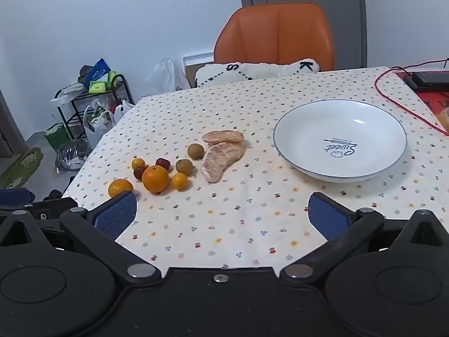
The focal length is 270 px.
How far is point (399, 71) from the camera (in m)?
0.600
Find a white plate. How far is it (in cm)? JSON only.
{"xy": [336, 140], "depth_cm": 40.6}
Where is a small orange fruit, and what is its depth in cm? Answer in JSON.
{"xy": [156, 178], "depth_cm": 38.2}
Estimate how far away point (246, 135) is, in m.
0.484
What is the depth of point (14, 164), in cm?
210.8
